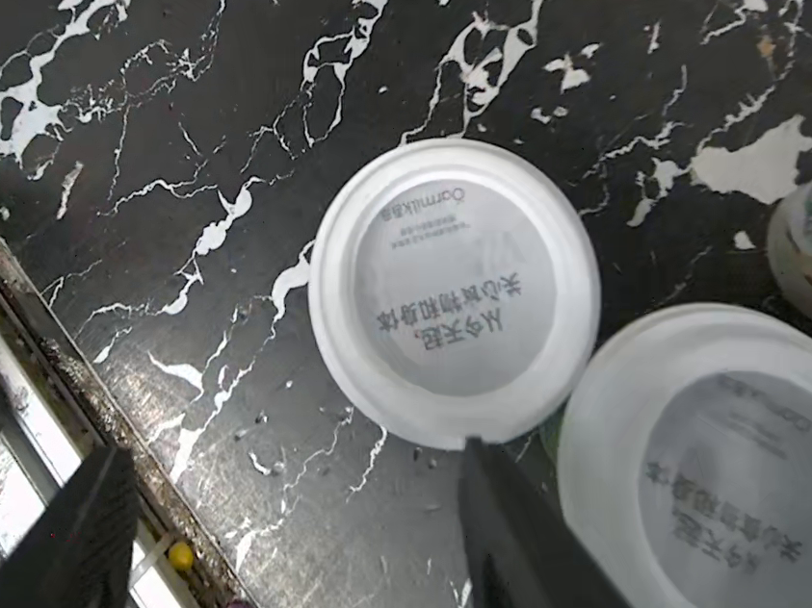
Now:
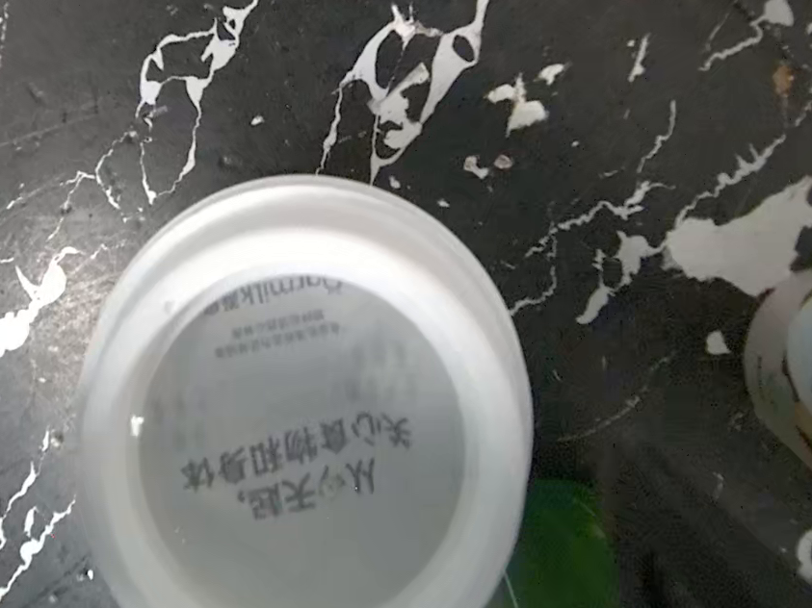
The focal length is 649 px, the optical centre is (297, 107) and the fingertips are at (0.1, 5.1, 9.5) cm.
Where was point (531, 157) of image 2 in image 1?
[580, 107]
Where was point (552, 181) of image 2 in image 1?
[598, 123]
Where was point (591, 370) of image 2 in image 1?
[644, 262]
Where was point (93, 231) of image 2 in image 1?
[272, 165]
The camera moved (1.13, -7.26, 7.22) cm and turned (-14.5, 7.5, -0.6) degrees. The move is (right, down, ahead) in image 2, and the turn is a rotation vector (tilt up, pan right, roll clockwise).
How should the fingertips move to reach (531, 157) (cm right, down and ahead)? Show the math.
Same point in image 1: (580, 107)
Lens distortion: small
Corrected for the turn = (580, 107) rotated by (14.5, -7.5, 0.6) degrees = (491, -55)
Parallax in y = -55 - 157 = -212 px
Pixels from centre = -55 - 107 = -162 px
Depth = (focal length * move down - pixels from centre * move ahead) / parallax = (649 * (-7.26) - (-162) * 7.22) / (-212) = (-4711.74 - (-1169.64)) / (-212) = -3542.1 / (-212) = 16.7 cm
Right of the camera = (x - centre x) * depth / focal length = (531 - 297) * 16.7 / 649 = 6.0 cm
Down from the camera = (y - centre y) * depth / focal length = (157 - 107) * 16.7 / 649 = 1.3 cm
Offset = (right, down, depth) - fingertips = (6.0, 1.3, 16.7) - (0.1, 5.1, 9.5) = (5.9, -3.8, 7.2) cm
Between the fingers? no
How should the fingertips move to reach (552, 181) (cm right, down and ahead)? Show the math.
Same point in image 1: (598, 123)
Lens distortion: small
Corrected for the turn = (598, 123) rotated by (14.5, -7.5, 0.6) degrees = (507, -38)
Parallax in y = -38 - 181 = -219 px
Pixels from centre = -38 - 107 = -145 px
Depth = (focal length * move down - pixels from centre * move ahead) / parallax = (649 * (-7.26) - (-145) * 7.22) / (-219) = (-4711.74 - (-1046.9)) / (-219) = -3664.84 / (-219) = 16.7 cm
Right of the camera = (x - centre x) * depth / focal length = (552 - 297) * 16.7 / 649 = 6.6 cm
Down from the camera = (y - centre y) * depth / focal length = (181 - 107) * 16.7 / 649 = 1.9 cm
Offset = (right, down, depth) - fingertips = (6.6, 1.9, 16.7) - (0.1, 5.1, 9.5) = (6.5, -3.2, 7.2) cm
Between the fingers? no
